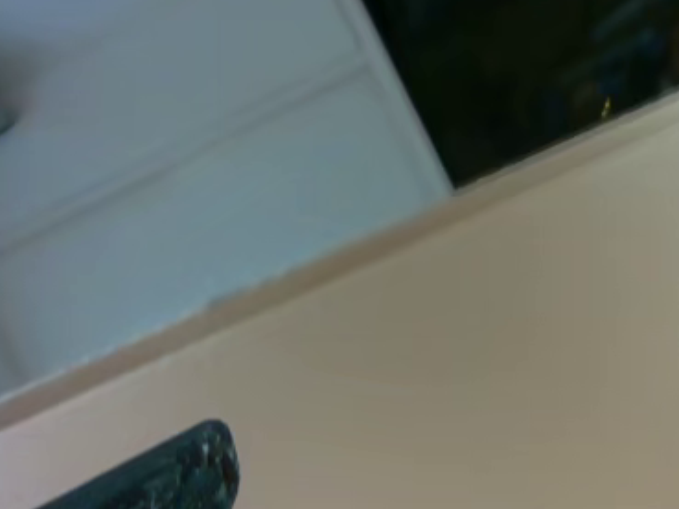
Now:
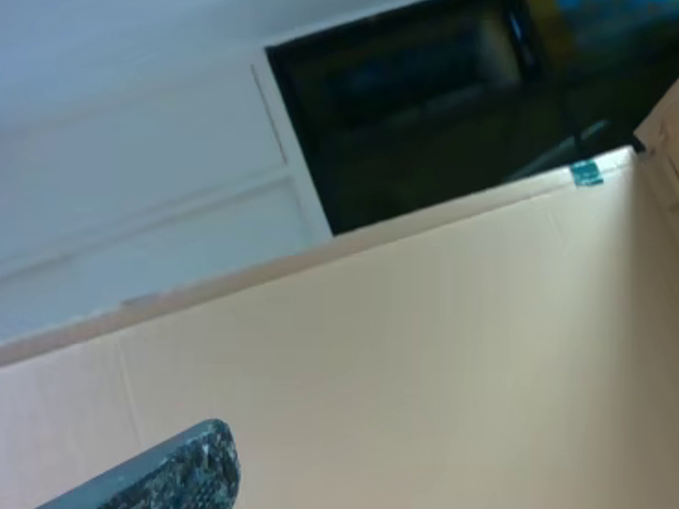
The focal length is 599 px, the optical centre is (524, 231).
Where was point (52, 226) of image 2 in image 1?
[140, 140]
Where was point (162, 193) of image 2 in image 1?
[238, 93]
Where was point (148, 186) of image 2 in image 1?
[222, 87]
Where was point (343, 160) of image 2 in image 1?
[421, 36]
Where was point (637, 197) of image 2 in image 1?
out of view
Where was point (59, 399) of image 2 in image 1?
[162, 421]
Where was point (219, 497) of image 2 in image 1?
on the gripper
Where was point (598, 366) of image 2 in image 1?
out of view
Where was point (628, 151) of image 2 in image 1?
out of view
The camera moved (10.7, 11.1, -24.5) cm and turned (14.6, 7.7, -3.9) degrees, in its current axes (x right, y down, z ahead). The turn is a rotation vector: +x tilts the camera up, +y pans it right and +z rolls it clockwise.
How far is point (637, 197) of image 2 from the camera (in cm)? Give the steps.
In image 1: out of view, so can't triangulate
Depth by eye ~ 101.9 cm
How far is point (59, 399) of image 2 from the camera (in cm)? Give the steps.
In image 1: (162, 421)
Lens distortion: small
With the camera's turn undone = (162, 421) rotated by (-14.6, -7.7, 3.9) degrees = (-39, 606)
Parallax in y = 606 - 399 = 207 px
Pixels from centre = 606 - 231 = 375 px
Depth = (focal length * move down - pixels from centre * move ahead) / parallax = (599 * 11.1 - 375 * (-24.5)) / 207 = (6648.9 - (-9187.5)) / 207 = 15836.4 / 207 = 76.5 cm
